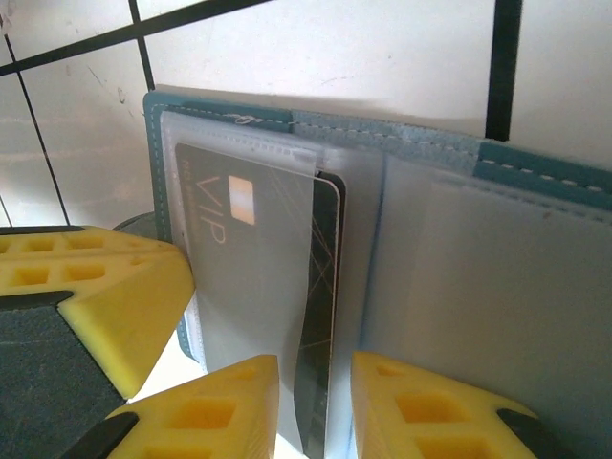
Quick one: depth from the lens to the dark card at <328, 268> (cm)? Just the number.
8.6

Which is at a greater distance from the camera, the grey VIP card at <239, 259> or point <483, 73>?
grey VIP card at <239, 259>

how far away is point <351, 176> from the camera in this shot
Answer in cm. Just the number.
7.6

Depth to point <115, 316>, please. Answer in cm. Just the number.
9.5

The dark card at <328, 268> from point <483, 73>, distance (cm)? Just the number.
4.8

